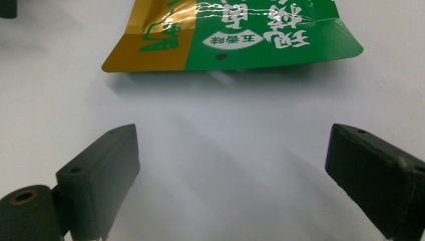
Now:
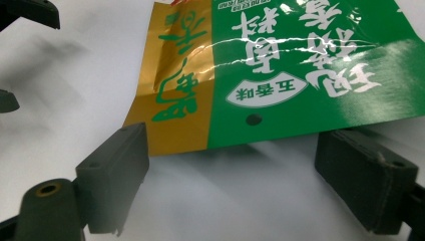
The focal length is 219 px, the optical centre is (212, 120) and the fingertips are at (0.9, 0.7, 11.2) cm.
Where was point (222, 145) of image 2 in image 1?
[196, 69]
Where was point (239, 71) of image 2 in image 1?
[215, 25]
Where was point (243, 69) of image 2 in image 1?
[218, 24]
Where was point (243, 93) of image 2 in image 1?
[216, 40]
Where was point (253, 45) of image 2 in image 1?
[229, 8]
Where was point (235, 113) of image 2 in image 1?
[208, 52]
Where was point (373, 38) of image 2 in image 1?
[312, 14]
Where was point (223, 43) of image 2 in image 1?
[205, 3]
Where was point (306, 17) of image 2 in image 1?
out of view
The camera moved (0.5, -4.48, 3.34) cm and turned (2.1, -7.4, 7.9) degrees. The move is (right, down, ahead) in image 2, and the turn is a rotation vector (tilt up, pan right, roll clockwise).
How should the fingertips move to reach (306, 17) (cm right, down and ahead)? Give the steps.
Match in image 1: out of view, so can't triangulate
Estimated depth ≈ 12.6 cm
Right of the camera = (x - centre x) · depth / focal length = (306 - 212) · 12.6 / 219 = 5.4 cm
Down from the camera = (y - centre y) · depth / focal length = (17 - 120) · 12.6 / 219 = -5.9 cm
Offset = (right, down, depth) - fingertips = (5.4, -5.9, 12.6) - (0.9, 0.7, 11.2) = (4.5, -6.6, 1.4) cm
Is that point where the fingertips would close? no
